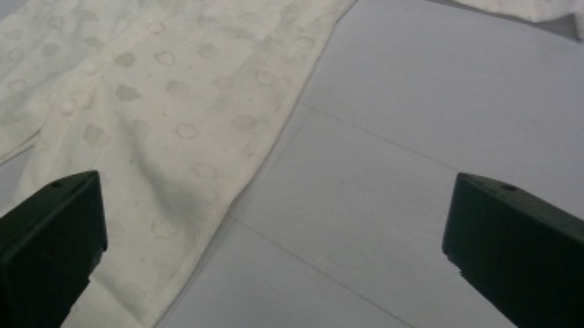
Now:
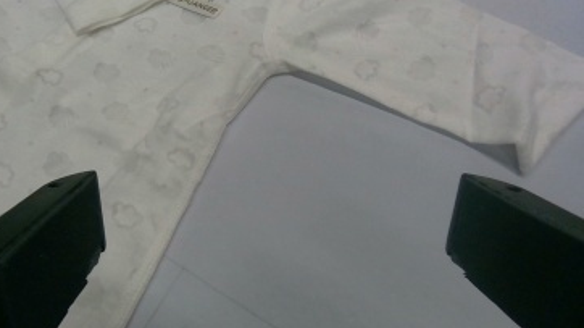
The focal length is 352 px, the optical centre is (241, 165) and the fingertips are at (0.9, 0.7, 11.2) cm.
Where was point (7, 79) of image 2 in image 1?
out of view
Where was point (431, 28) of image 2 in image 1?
out of view
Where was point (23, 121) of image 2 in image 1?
[178, 26]
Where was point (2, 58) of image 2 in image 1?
out of view
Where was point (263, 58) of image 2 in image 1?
out of view
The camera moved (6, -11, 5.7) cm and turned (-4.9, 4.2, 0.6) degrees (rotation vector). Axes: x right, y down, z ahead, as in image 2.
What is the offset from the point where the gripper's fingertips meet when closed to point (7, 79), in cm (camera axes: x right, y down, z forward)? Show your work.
Same point in image 1: out of view, so can't triangulate
Depth ≈ 21.9 cm
Right of the camera = (x − centre x) × depth ÷ focal length = (7 − 241) × 21.9 ÷ 352 = -14.6 cm
Down from the camera = (y − centre y) × depth ÷ focal length = (79 − 165) × 21.9 ÷ 352 = -5.4 cm
From the fingertips = (right, down, depth) − fingertips = (-14.6, -5.4, 21.9) − (0.9, 0.7, 11.2) = (-15.5, -6.1, 10.7) cm
Between the fingers? no
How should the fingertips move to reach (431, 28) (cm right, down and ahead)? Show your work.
Same point in image 1: out of view, so can't triangulate
Depth ≈ 22.4 cm
Right of the camera = (x − centre x) × depth ÷ focal length = (431 − 241) × 22.4 ÷ 352 = 12.1 cm
Down from the camera = (y − centre y) × depth ÷ focal length = (28 − 165) × 22.4 ÷ 352 = -8.7 cm
From the fingertips = (right, down, depth) − fingertips = (12.1, -8.7, 22.4) − (0.9, 0.7, 11.2) = (11.2, -9.4, 11.2) cm
Between the fingers? no
